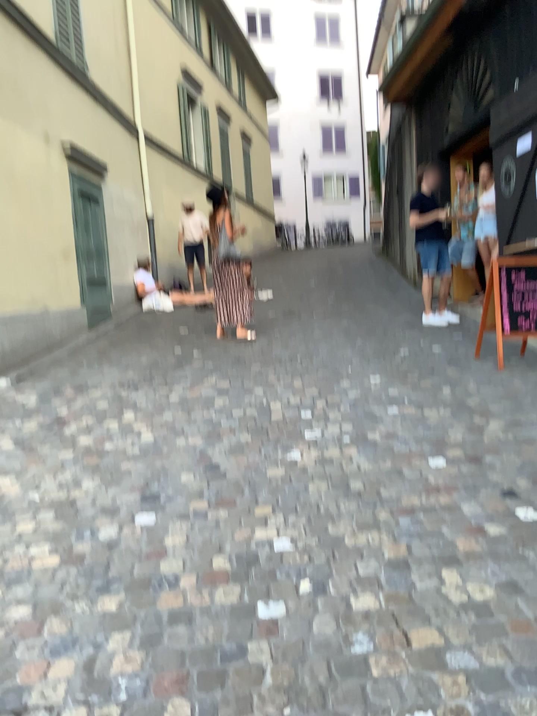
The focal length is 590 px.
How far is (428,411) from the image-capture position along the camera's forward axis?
382 centimetres

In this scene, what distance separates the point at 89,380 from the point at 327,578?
295cm

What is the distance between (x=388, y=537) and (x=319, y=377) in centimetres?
212

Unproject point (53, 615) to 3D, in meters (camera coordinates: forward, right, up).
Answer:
(2.06, -0.74, -0.92)

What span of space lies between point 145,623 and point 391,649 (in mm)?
814

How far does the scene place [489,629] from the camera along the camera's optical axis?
74.9 inches

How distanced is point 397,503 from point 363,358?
231 cm

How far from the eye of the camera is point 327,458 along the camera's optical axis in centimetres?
325

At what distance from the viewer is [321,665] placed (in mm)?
1743

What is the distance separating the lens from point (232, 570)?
2.28 m

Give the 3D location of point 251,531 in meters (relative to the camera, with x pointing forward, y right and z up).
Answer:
(2.56, -0.07, -0.78)

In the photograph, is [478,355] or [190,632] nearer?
[190,632]

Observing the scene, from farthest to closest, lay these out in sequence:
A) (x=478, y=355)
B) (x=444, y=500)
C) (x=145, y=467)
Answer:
(x=478, y=355) → (x=145, y=467) → (x=444, y=500)

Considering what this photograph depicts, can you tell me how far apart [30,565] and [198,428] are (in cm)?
150

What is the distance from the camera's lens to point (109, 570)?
7.62 ft

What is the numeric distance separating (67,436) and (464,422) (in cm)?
247

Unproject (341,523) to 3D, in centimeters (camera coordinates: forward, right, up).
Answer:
(260, 32, -76)

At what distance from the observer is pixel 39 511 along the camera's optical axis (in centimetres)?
285

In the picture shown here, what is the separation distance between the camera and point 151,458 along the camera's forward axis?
11.0 ft

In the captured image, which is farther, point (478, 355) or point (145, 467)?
point (478, 355)

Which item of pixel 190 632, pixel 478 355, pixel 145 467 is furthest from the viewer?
pixel 478 355

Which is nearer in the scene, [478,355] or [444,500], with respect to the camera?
[444,500]

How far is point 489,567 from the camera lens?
7.25 feet
